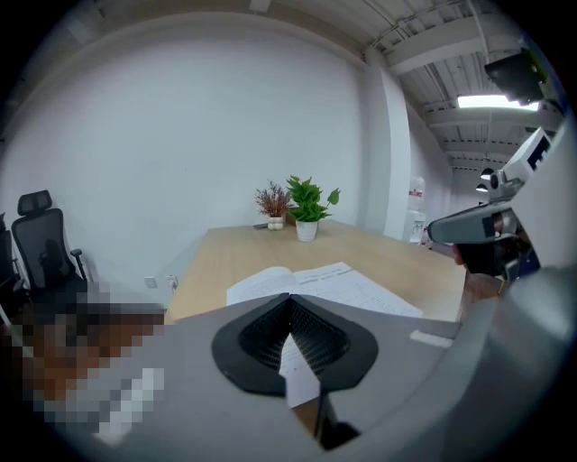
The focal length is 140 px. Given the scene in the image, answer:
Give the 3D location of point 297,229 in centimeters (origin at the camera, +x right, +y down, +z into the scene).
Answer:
(5.0, 0.5, 60.5)

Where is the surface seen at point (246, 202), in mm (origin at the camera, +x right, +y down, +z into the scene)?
(-270, -174, 879)

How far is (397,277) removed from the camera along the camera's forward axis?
0.31 metres

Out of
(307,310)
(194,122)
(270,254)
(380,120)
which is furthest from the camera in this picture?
(380,120)

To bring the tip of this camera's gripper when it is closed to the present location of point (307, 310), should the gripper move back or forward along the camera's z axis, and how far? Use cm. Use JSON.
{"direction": "back", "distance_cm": 3.0}

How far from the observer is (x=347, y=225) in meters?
0.97

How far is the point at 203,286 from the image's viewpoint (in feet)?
0.92

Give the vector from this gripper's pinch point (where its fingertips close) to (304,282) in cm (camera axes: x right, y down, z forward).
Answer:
(3.2, 7.1, 18.6)

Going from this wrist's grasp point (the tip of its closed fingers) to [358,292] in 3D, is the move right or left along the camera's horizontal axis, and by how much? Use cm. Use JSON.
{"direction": "right", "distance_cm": 14.3}

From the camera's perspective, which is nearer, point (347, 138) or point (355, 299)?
point (355, 299)

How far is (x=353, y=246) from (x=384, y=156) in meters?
1.19

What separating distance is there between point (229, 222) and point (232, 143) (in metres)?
0.52

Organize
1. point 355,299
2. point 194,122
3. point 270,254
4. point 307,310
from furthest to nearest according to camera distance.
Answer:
1. point 194,122
2. point 270,254
3. point 355,299
4. point 307,310

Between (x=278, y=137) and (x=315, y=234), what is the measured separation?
0.74 m

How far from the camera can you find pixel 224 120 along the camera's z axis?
0.69 meters

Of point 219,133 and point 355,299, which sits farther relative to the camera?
point 219,133

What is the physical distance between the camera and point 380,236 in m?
0.68

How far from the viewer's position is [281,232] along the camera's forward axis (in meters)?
0.76

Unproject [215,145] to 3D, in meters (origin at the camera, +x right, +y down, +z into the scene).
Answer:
(-0.447, -0.523, 0.721)

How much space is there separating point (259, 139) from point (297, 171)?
355 mm

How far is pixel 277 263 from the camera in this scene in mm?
412

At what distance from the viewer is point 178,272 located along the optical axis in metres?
0.78

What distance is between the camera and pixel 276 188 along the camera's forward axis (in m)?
0.75

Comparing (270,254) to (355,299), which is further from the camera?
(270,254)

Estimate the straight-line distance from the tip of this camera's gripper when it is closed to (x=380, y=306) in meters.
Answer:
0.22

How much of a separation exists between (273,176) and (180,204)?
0.64 meters

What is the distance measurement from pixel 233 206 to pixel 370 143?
4.980 ft
